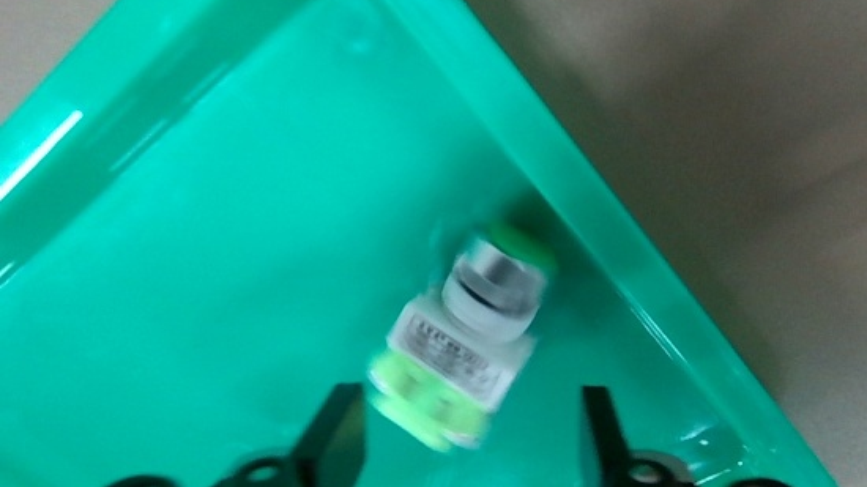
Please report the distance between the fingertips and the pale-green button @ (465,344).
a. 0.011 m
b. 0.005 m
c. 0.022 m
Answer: c
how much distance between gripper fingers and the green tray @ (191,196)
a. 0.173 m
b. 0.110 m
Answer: b
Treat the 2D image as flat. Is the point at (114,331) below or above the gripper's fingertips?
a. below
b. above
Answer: b
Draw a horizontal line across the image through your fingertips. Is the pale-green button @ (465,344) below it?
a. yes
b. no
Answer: b
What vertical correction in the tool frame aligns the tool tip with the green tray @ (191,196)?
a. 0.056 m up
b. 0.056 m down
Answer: a
